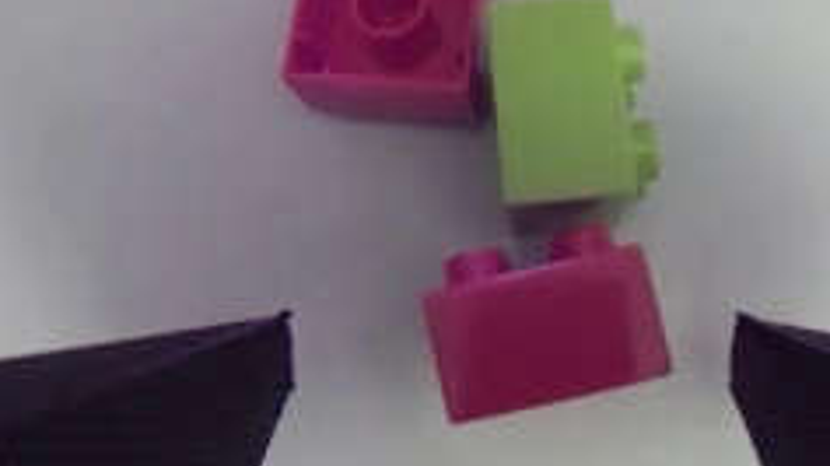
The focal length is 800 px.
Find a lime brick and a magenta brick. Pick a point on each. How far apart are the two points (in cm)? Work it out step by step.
Lime brick: pixel (572, 96), depth ≈ 11.7 cm
Magenta brick: pixel (544, 320), depth ≈ 10.8 cm
Difference in the image plane ≈ 3.2 cm
Depth difference = 11.7 − 10.8 = 0.9 cm
Distance = √(difference in the image plane² + depth difference²) = √(3.2² + 0.9²) = 3.3 cm
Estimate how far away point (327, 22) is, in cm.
13.9
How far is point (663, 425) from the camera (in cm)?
13.2
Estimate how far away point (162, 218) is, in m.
0.145
